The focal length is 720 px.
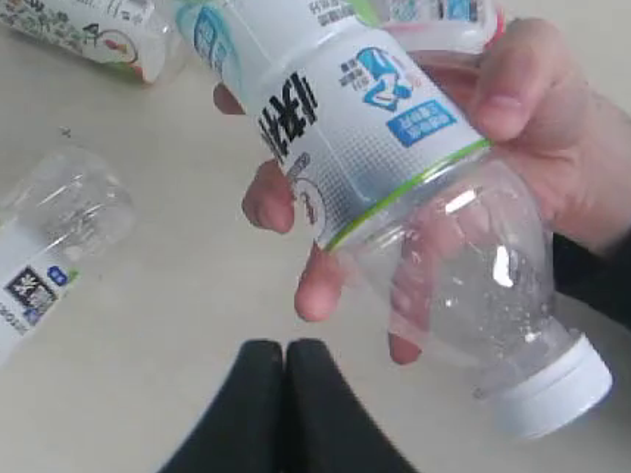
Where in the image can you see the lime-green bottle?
[319,105]

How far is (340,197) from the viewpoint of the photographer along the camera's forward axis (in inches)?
7.20

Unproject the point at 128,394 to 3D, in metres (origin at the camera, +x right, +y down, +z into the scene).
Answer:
(-0.103, 0.087, 0.402)

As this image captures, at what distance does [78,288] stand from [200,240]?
7.7 cm

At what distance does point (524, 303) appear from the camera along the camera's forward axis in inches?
7.59

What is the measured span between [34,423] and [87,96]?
215 millimetres

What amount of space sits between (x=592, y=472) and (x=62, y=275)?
30.8cm

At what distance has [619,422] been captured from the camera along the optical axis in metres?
0.436

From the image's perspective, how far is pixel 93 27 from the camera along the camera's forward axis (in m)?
0.444

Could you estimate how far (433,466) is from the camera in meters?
0.409

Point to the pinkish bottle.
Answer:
(437, 11)

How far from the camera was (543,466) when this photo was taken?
1.372 feet

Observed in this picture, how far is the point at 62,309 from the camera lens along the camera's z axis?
1.369 ft

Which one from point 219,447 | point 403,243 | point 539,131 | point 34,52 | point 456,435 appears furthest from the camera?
point 34,52

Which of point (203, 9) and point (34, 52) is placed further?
point (34, 52)

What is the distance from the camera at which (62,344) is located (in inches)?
16.09

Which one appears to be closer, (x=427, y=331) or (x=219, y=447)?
(x=219, y=447)

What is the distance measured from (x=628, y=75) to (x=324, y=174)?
17.27 inches

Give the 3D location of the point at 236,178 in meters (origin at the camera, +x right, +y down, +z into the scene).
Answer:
(-0.052, -0.038, 0.468)
